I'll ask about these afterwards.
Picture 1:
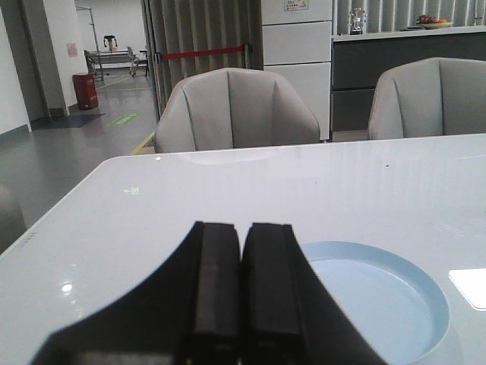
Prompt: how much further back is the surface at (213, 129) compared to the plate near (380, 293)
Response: 76.5 cm more distance.

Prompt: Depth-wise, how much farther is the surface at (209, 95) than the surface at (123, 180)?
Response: 39.7 cm farther.

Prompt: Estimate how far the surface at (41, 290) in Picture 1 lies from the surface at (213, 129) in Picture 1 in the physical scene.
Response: That's roughly 78.0 cm.

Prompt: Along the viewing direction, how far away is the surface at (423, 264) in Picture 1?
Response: Depth: 43.3 cm.

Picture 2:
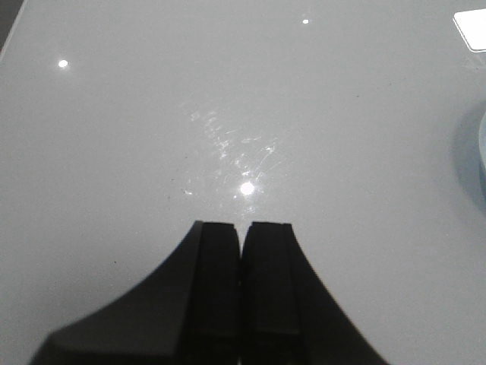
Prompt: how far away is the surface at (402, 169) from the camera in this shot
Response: Close to 35.4 cm.

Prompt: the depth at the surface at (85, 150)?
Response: 41.5 cm.

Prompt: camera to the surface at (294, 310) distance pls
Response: Approximately 7.7 cm.

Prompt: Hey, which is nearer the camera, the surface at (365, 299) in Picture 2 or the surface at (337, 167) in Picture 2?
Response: Should be the surface at (365, 299) in Picture 2.

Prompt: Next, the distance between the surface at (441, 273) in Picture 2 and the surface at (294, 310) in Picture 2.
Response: Roughly 27.2 cm.

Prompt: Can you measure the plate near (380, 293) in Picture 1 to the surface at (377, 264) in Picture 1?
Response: 5.0 cm

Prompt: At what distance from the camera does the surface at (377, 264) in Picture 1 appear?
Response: The surface at (377, 264) in Picture 1 sits about 43.7 cm away.

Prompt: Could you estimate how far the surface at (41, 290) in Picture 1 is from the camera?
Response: The surface at (41, 290) in Picture 1 sits about 43.2 cm away.

